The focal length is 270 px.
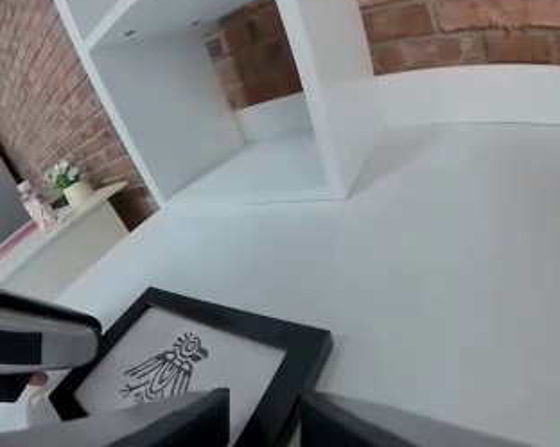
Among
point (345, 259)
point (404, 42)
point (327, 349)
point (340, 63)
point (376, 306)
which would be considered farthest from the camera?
point (404, 42)

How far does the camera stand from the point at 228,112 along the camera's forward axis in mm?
505

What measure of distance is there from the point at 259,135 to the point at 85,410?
1.631 ft

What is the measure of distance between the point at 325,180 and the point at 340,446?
0.237 meters

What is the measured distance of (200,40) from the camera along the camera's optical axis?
17.14 inches

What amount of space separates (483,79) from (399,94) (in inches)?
4.76

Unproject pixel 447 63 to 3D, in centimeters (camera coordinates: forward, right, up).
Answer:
(38.3, 27.3, 26.6)

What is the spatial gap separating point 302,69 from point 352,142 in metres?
0.096

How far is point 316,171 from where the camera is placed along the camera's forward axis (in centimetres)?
30.3

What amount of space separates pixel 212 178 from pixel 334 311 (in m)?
0.311

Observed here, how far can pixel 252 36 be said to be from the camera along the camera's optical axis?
49.1 cm

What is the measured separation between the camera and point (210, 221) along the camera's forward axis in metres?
0.306

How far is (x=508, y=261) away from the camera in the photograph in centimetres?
14.0

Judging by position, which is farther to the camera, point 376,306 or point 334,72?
point 334,72

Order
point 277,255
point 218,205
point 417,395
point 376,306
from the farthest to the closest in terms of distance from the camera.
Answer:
point 218,205 > point 277,255 > point 376,306 > point 417,395

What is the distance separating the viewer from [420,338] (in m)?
0.121

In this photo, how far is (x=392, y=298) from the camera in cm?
14.7

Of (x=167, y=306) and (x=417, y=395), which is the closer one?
(x=417, y=395)

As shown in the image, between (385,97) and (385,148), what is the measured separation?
0.358 feet

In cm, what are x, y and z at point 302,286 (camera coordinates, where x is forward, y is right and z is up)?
(17.7, 1.5, -4.2)

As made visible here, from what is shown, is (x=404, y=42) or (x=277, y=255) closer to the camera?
(x=277, y=255)

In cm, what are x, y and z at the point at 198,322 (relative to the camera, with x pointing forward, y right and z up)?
(14.5, -4.7, -5.6)

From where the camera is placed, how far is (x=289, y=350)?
0.408 ft
